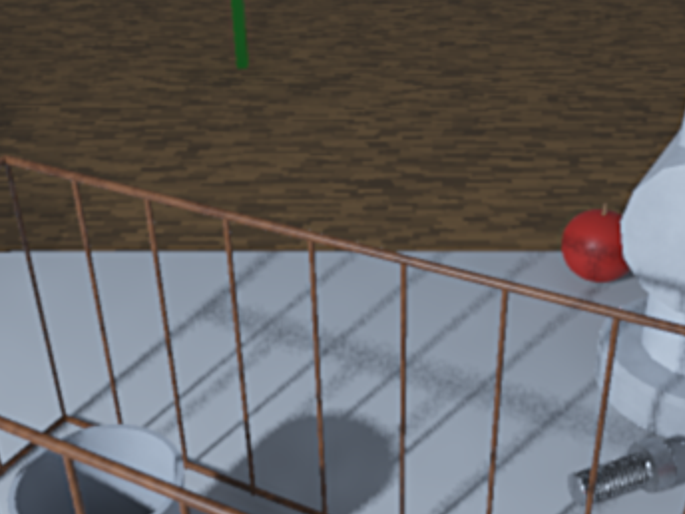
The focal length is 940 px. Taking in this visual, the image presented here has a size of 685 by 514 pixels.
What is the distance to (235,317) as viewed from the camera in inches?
19.99

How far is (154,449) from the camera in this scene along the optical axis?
0.47m

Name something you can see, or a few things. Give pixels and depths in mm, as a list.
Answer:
- bolt (628, 473): 549 mm

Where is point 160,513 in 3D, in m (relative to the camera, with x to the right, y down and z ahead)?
(-0.081, 0.114, 0.426)

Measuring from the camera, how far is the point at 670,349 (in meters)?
0.60

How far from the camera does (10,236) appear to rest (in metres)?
2.31

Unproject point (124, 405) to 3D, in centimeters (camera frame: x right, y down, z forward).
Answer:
(-14.9, 10.1, 65.2)

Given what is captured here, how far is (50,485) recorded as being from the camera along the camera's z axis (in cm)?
47.0

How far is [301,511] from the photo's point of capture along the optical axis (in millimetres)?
557

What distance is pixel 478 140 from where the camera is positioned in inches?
107.88

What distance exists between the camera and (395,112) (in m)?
2.94
